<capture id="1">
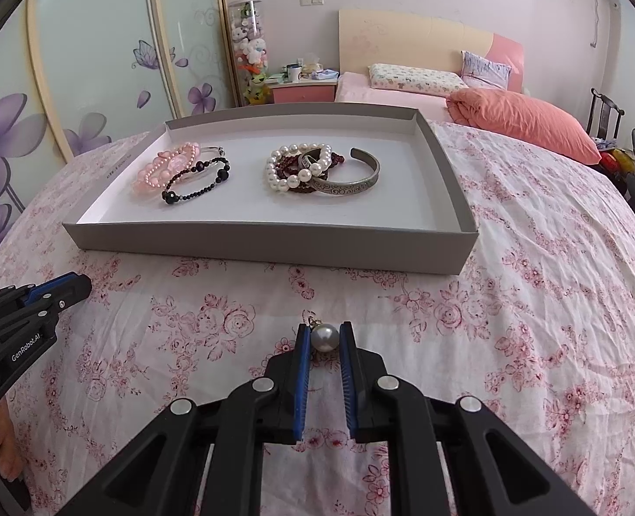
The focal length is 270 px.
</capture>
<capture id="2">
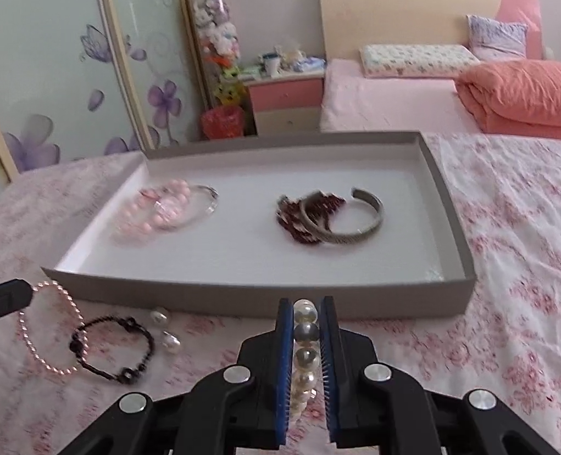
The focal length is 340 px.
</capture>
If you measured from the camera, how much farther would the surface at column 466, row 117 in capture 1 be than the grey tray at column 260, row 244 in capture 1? Roughly 0.785 m farther from the camera.
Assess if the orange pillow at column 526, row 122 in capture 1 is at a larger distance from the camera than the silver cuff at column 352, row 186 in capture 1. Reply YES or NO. YES
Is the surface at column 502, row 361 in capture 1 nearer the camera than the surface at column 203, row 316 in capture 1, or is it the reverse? That would be the surface at column 502, row 361 in capture 1.
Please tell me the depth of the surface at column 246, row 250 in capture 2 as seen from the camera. Approximately 0.261 m.
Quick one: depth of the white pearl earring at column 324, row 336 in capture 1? Somewhere near 0.116 m.
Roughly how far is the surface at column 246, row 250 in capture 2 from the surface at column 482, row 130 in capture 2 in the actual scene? Around 1.103 m, point to point.
